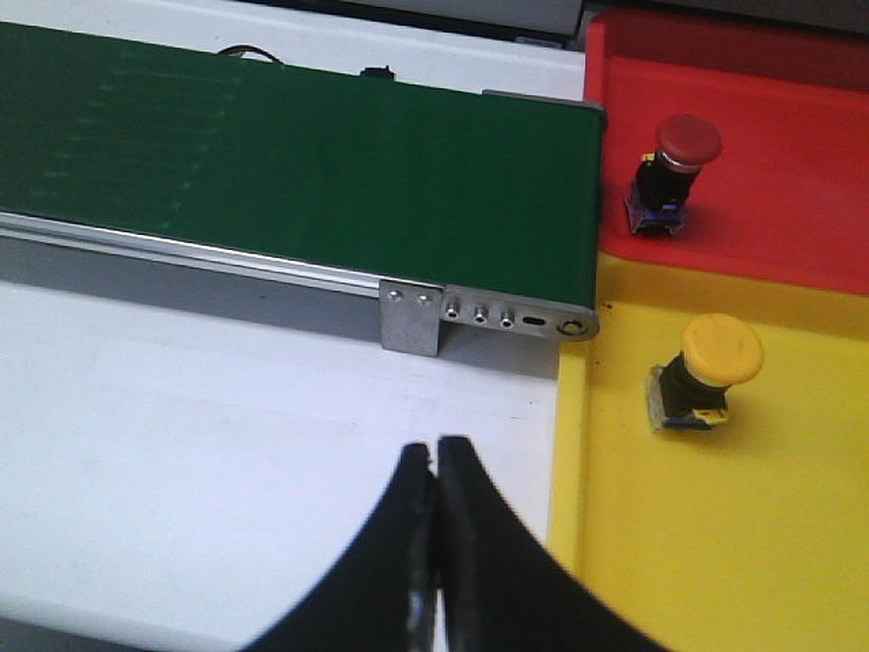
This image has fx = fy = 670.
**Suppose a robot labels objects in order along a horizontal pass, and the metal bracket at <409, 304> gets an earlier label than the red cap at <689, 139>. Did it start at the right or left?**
left

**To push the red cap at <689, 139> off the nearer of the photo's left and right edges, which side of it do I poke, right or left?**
left

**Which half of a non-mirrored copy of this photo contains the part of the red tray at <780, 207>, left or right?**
right

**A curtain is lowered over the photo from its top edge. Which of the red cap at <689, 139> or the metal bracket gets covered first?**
the red cap

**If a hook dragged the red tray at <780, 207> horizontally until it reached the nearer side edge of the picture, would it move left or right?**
right

